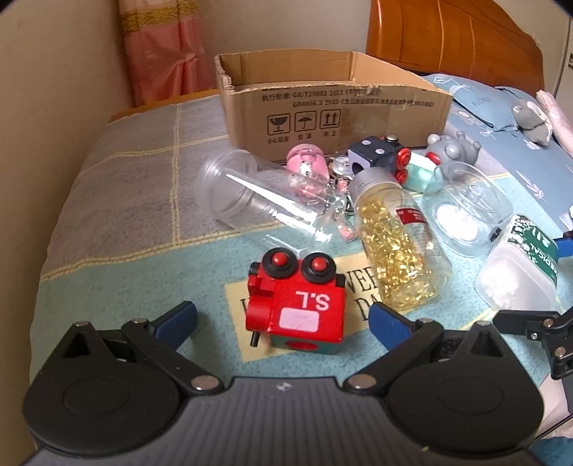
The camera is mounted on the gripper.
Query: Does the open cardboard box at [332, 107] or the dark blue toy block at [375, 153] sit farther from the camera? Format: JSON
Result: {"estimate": "open cardboard box"}
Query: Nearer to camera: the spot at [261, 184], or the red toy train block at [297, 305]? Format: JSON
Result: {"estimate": "red toy train block at [297, 305]"}
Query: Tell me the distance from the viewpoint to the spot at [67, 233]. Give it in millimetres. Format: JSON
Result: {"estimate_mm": 182}
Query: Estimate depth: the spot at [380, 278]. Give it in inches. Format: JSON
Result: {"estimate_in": 5.8}
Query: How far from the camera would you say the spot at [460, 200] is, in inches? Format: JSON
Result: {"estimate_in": 8.8}
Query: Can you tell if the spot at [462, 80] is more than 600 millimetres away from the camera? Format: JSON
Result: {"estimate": true}
